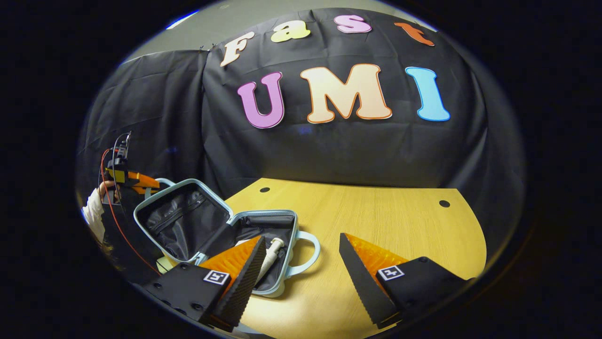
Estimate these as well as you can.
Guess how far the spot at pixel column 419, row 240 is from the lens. ~31.7 cm
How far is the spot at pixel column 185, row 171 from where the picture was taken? ~81.5 cm
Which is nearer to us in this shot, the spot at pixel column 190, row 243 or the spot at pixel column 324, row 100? The spot at pixel column 190, row 243
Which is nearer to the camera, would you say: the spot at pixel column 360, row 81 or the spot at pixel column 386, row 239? The spot at pixel column 386, row 239
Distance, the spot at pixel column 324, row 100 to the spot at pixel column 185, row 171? ~98.9 cm
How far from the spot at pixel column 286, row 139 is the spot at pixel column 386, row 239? ~65.9 cm
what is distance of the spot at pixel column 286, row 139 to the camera ~74.4 cm
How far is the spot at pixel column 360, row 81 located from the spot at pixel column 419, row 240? ~74.3 cm
